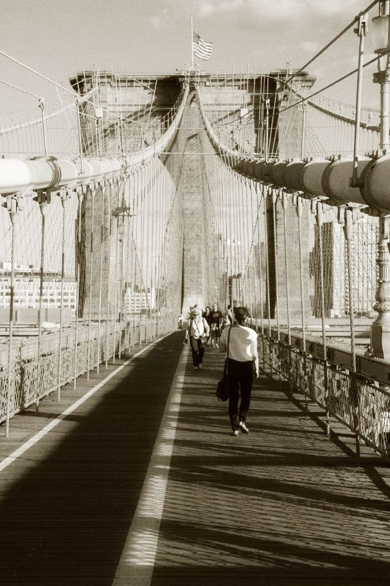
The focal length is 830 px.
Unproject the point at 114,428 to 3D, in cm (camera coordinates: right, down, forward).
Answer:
(-82, 137, 834)

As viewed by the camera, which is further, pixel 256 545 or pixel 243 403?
pixel 243 403

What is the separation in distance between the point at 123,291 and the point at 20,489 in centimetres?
1785

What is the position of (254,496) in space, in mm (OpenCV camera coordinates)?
(377, 1299, 5273)

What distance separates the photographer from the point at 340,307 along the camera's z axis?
34.3m

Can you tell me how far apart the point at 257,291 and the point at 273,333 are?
2516cm

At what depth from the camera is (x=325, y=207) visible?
12717 mm

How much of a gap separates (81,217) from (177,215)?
27.5 meters

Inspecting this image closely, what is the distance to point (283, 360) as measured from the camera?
13200mm

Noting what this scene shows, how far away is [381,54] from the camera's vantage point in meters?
7.39

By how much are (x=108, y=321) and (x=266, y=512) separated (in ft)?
43.9

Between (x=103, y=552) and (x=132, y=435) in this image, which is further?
(x=132, y=435)

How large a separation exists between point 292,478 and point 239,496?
72cm

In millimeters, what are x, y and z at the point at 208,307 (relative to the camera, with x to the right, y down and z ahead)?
(542, 567, 33128)

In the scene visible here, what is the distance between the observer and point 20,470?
6162 millimetres

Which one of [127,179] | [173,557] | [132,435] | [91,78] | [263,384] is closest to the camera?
[173,557]

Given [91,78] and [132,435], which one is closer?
[132,435]

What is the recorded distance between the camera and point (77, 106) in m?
14.1

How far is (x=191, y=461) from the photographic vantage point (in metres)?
6.42

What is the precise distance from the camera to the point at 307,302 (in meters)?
43.8

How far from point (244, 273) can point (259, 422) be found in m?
21.2

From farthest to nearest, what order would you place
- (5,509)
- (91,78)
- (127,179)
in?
1. (91,78)
2. (127,179)
3. (5,509)

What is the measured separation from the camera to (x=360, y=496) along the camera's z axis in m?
5.29
